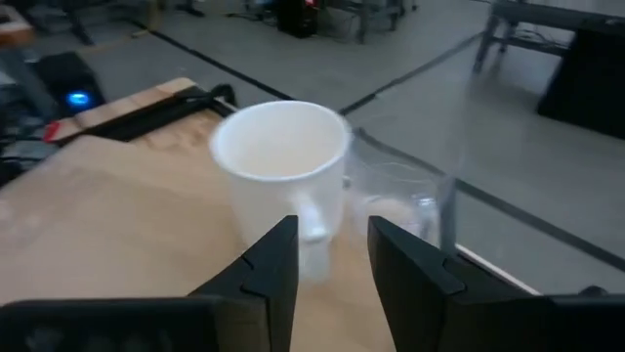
Should you shift left or right to be lined up with the white mug seen at (280, 141)? left
What's the z-distance of the white mug seen at (280, 141) from the camera? Answer in cm. A rough figure will do. Leave out the unit. 22
